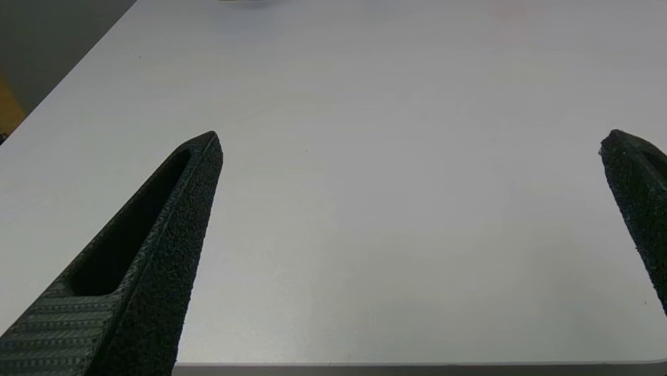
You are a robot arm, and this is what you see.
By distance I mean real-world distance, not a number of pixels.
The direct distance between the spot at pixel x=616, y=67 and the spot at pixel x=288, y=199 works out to 28.6cm.
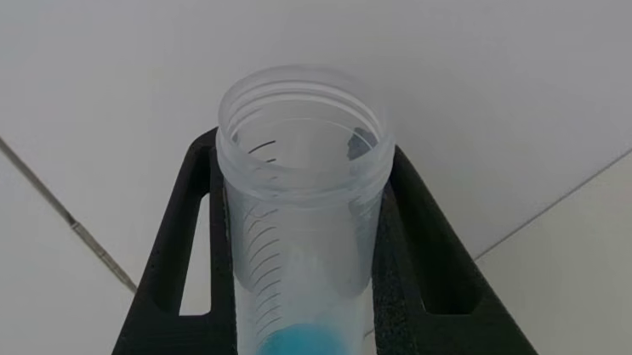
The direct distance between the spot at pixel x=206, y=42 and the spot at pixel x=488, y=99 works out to 17.5cm.
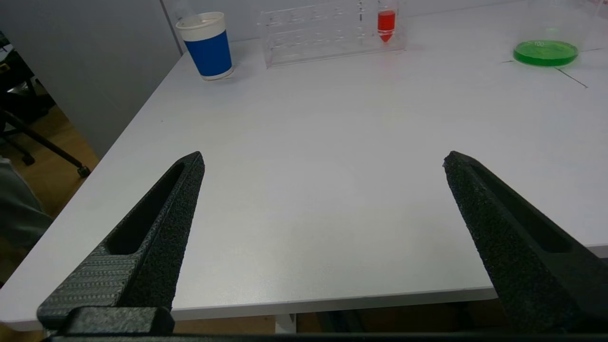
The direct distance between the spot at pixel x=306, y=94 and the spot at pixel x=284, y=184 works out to 18.3cm.
